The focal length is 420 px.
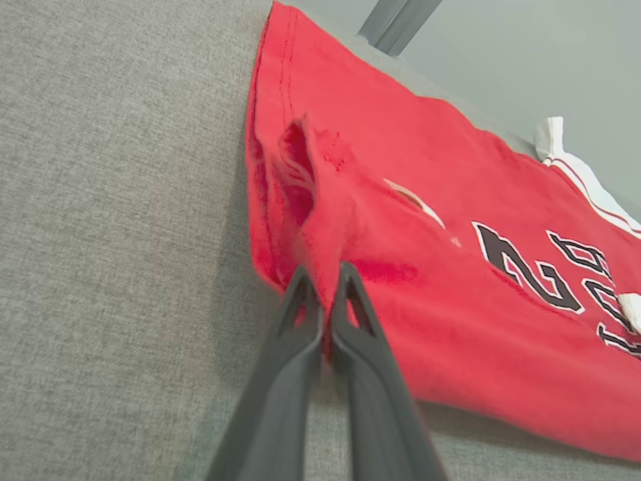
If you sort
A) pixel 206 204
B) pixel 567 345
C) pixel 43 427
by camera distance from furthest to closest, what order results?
pixel 567 345 > pixel 206 204 > pixel 43 427

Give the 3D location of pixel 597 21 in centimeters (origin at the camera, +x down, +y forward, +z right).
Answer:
(-31.3, 59.1, 39.5)

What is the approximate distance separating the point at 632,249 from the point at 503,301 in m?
0.242

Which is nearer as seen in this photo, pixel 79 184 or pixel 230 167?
pixel 79 184

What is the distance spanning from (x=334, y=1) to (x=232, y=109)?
474mm

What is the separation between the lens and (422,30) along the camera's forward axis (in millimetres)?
617

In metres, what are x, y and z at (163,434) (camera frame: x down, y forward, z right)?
(0.059, 0.123, -0.048)

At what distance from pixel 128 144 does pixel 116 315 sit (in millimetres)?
71

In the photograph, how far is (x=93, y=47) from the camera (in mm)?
182

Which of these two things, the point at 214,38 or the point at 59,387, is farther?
the point at 214,38

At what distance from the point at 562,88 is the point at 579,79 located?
27 mm

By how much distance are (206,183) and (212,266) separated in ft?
0.127

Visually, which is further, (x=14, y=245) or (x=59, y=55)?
(x=59, y=55)

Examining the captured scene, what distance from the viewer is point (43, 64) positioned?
16.5 cm

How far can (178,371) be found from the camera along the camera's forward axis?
0.133 meters

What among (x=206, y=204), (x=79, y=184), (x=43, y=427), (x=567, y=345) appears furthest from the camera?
(x=567, y=345)

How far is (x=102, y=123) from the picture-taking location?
164 mm

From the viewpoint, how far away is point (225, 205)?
0.173m

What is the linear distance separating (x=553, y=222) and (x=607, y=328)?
0.266 feet

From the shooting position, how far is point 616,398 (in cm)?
19.5

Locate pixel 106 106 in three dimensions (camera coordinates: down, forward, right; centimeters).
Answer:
(-5.5, 16.9, -8.8)

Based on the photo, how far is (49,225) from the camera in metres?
0.135

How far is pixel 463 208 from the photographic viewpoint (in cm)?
25.0
